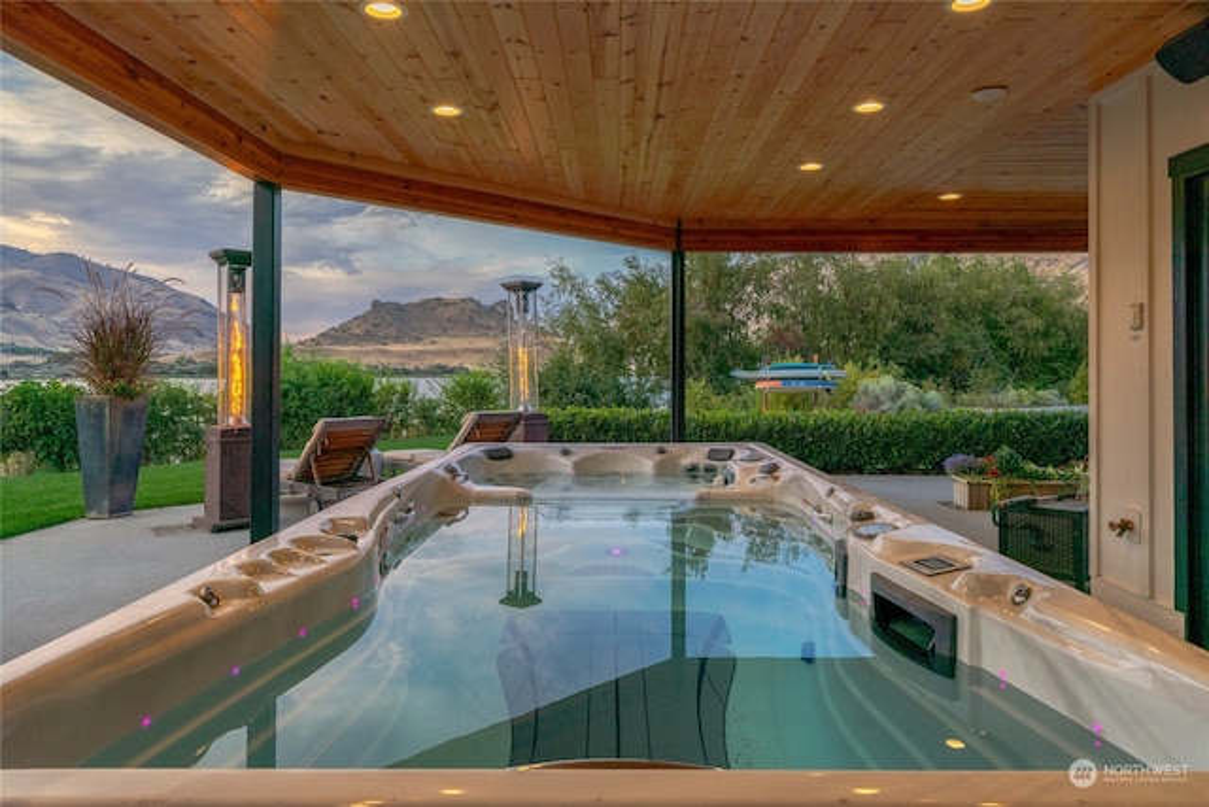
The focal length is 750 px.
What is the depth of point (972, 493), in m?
5.35
